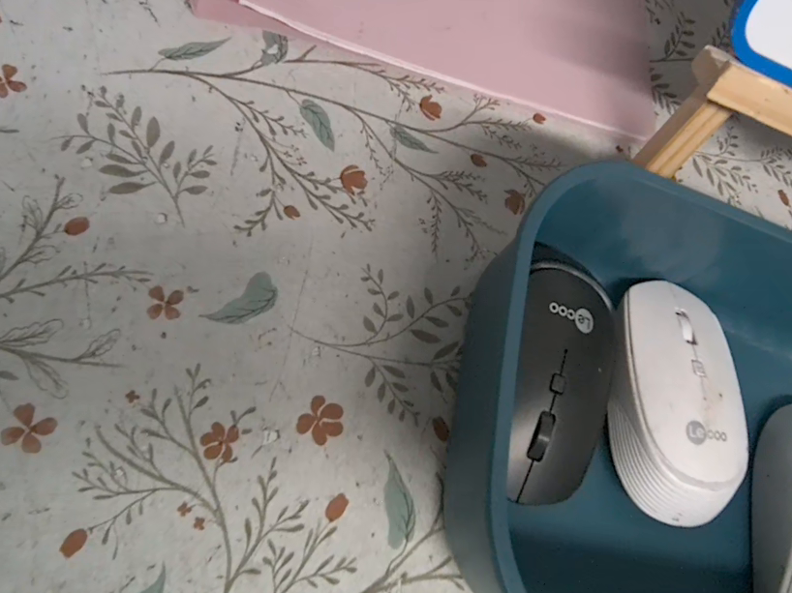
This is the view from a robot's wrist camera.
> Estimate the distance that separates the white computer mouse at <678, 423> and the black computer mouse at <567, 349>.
5.5 centimeters
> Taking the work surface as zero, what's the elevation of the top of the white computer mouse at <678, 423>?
3.4 centimeters
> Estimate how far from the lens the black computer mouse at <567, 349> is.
24.9 centimeters
